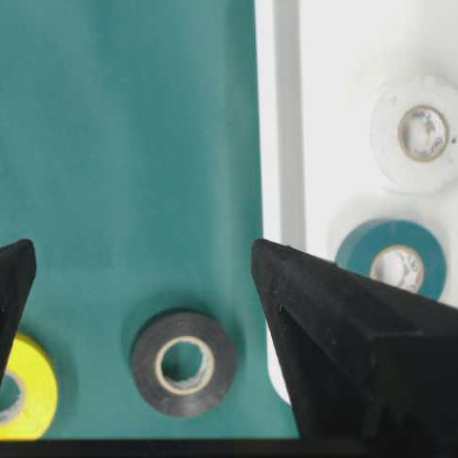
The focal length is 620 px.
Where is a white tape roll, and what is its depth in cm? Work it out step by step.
Location: (420, 134)
Edge pixels: (416, 77), (416, 192)
Size in pixels = 192 − 77 = 115 px
Real size ≈ 7.3 cm
Depth = focal length × real size / size in pixels = 620 × 7.3 / 115 = 39.4 cm
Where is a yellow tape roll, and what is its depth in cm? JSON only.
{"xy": [25, 402], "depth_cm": 37.1}
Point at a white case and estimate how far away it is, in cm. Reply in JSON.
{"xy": [281, 143], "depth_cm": 37.9}
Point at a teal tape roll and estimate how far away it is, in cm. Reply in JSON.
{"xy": [396, 260], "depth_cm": 41.5}
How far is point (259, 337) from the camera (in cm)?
40.7
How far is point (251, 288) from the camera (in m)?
0.405
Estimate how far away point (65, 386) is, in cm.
39.1
